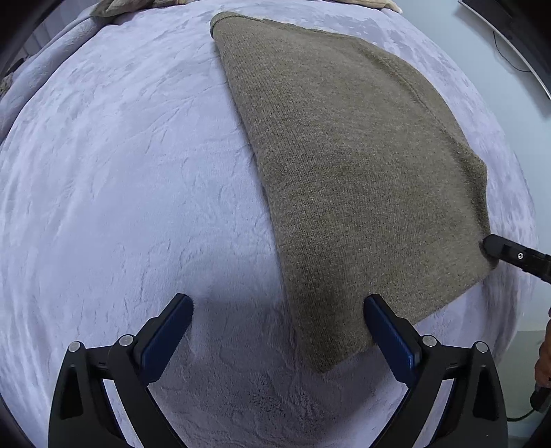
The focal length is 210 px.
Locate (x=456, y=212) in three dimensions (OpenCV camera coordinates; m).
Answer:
(0.147, -0.015, 0.127)

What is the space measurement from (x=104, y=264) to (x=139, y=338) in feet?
0.246

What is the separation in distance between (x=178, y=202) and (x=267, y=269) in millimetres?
70

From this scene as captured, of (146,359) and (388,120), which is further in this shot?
(388,120)

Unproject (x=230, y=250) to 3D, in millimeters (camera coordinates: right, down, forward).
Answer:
(-26, 11, 120)

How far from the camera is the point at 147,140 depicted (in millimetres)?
134

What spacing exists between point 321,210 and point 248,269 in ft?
0.170

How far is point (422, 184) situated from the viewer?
0.123 metres

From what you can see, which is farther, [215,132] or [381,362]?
[215,132]

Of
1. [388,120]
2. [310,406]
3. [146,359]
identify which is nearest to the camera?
[146,359]

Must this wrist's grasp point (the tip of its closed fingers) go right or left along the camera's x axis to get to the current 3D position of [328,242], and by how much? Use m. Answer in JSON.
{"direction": "right", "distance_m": 0.026}

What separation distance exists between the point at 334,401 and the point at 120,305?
0.152 metres

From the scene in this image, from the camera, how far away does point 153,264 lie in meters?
0.114

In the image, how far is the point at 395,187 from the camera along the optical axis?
0.116 meters

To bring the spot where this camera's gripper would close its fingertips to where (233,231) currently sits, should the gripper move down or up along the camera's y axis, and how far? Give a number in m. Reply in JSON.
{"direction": "up", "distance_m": 0.035}

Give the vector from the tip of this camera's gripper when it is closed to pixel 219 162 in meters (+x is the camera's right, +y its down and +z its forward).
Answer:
(-0.038, -0.082, 0.004)

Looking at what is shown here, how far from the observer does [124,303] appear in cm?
10.5

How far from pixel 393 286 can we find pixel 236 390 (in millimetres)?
112

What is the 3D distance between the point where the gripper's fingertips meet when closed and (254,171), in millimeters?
76

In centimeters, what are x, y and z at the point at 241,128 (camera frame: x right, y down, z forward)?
(-2.5, -7.6, 14.2)

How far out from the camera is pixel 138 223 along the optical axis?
0.390 feet

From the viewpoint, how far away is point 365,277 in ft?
0.352

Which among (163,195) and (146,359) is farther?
(163,195)

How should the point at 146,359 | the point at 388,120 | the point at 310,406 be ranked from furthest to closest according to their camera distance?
the point at 388,120
the point at 310,406
the point at 146,359

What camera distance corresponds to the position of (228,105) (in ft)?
0.478

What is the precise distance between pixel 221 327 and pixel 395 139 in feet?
0.537

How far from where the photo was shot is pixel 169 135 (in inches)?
5.37
